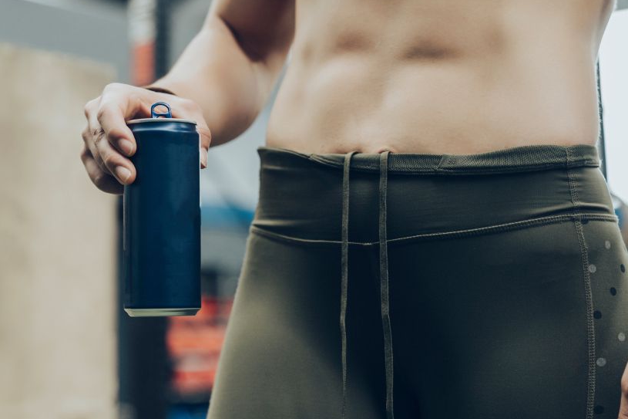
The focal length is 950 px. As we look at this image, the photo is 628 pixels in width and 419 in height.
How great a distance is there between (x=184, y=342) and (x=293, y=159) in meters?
6.86

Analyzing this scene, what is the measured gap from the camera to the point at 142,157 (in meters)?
0.78

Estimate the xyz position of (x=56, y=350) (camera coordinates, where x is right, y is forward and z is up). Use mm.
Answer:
(-653, 2419, -358)

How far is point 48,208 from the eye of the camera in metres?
2.43

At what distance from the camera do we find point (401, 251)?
79cm

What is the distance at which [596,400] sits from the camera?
0.74m

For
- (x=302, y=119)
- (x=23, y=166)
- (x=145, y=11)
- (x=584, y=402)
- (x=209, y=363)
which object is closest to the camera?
(x=584, y=402)

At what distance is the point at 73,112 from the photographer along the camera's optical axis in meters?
2.52

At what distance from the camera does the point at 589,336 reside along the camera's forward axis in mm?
751

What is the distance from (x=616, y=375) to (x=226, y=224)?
22.9ft

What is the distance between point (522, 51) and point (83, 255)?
1.89 meters

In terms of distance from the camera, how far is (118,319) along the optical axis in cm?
518

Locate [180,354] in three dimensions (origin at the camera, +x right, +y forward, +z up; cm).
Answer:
(-106, 759, -116)

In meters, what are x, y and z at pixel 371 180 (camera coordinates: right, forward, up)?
(0.05, 0.79, 0.02)

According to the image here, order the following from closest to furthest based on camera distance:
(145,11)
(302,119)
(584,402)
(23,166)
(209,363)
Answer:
1. (584,402)
2. (302,119)
3. (23,166)
4. (145,11)
5. (209,363)

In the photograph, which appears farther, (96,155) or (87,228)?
(87,228)

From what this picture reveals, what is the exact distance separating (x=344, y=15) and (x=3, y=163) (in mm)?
1679

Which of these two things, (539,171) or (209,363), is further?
(209,363)

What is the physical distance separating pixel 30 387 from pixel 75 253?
1.17 ft

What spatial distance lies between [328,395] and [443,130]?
25 centimetres

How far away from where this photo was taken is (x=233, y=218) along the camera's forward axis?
25.4 ft

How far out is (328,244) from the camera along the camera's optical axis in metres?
0.82

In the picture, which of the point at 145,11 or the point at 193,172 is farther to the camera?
the point at 145,11
